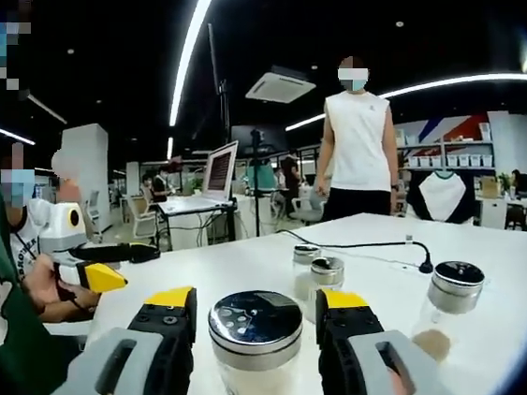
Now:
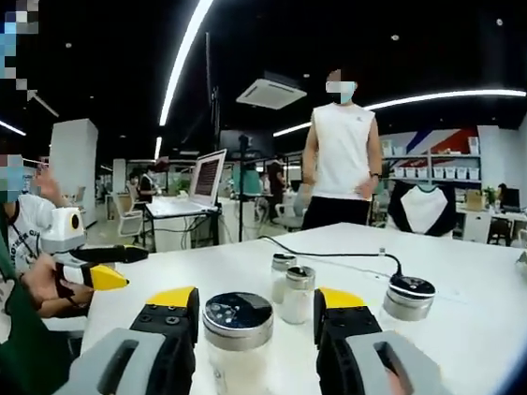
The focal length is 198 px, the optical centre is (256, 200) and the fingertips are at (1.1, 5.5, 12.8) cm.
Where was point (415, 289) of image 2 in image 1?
[462, 275]
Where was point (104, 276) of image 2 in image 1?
[101, 275]
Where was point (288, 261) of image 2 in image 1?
[312, 253]
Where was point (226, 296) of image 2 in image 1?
[242, 295]
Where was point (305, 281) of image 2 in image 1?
[333, 274]
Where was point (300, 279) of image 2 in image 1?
[327, 272]
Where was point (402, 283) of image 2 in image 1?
[448, 268]
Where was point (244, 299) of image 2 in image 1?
[264, 298]
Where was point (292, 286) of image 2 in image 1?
[318, 281]
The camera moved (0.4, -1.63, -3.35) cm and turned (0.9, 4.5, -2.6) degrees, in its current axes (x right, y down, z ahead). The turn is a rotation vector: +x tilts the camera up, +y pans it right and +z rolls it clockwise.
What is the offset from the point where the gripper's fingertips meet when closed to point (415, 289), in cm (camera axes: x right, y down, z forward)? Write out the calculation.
In image 1: (462, 275)
Lens distortion: too large to triangulate
Depth ≈ 12.3 cm
Right of the camera ≈ 14.6 cm
Down from the camera ≈ 8.2 cm
Offset = (right, down, depth) − fingertips = (14.6, 8.2, 12.3) − (1.1, 5.5, 12.8) = (13.5, 2.7, -0.5) cm
Would closing now pinch that exact spot? no
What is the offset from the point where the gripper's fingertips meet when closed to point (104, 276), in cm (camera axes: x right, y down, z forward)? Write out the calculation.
In image 1: (101, 275)
Lens distortion: noticeable, but triangulation still works here
Without the rotation = (101, 275) rotated by (-0.9, -4.5, 2.6) degrees = (69, 276)
Shift in x = 69 − 104 = -35 px
Pixels from centre = 69 − 256 = -187 px
Depth = (focal length × move right − pixels from centre × move ahead) / shift = (198 × 0.4 − (-187) × (-3.35)) / (-35) = (79.2 − 626.45) / (-35) = -547.25 / (-35) = 15.6 cm
Right of the camera ≈ -16.6 cm
Down from the camera ≈ 8.3 cm
Offset = (right, down, depth) − fingertips = (-16.6, 8.3, 15.6) − (1.1, 5.5, 12.8) = (-17.7, 2.8, 2.8) cm
Would closing now pinch that exact spot? no
